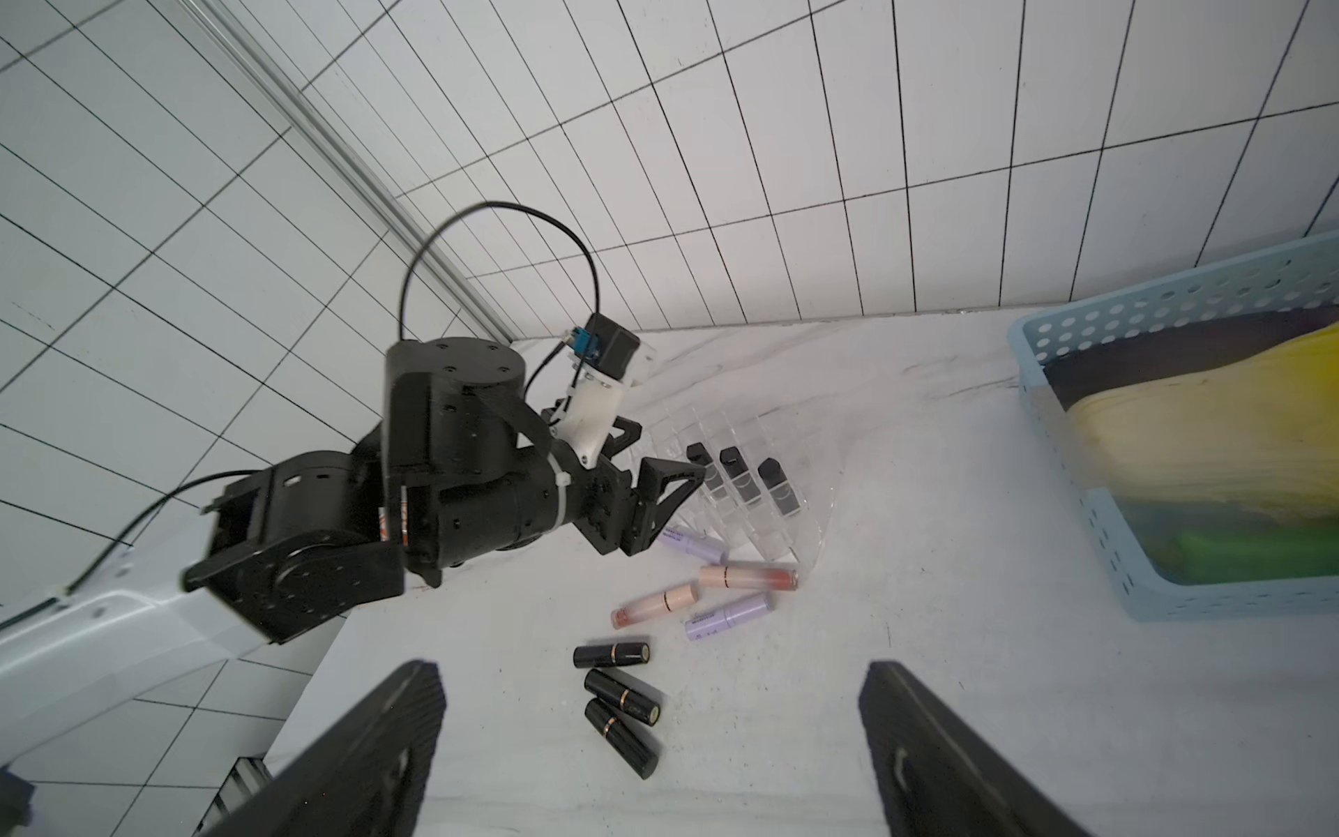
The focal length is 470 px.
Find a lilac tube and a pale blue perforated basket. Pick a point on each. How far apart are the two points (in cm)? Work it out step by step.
Lilac tube: pixel (755, 605), depth ≈ 42.4 cm
Pale blue perforated basket: pixel (1183, 300), depth ≈ 35.0 cm
Offset in the image plane ≈ 38.7 cm
Depth offset = 42.4 − 35.0 = 7.4 cm
Total distance = √(offset in the image plane² + depth offset²) = √(38.7² + 7.4²) = 39.4 cm
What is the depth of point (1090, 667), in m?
0.312
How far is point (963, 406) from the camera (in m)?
0.446
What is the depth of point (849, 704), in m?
0.363
